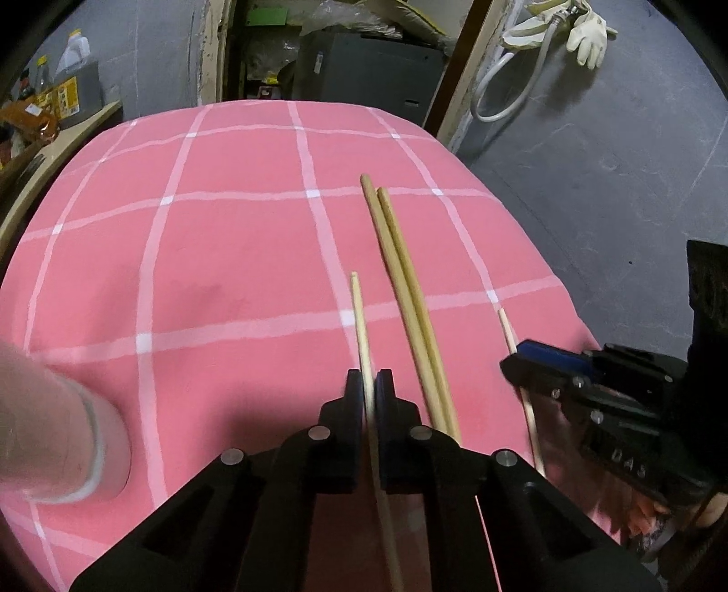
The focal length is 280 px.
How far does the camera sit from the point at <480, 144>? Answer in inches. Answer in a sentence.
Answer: Judging by eye, the point at <480, 144> is 30.0 in from the camera.
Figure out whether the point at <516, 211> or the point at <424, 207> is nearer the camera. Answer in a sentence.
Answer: Between the point at <516, 211> and the point at <424, 207>, the nearer to the camera turns out to be the point at <424, 207>.
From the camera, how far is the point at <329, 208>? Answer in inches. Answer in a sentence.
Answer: The estimated depth of the point at <329, 208> from the camera is 7.2 in.
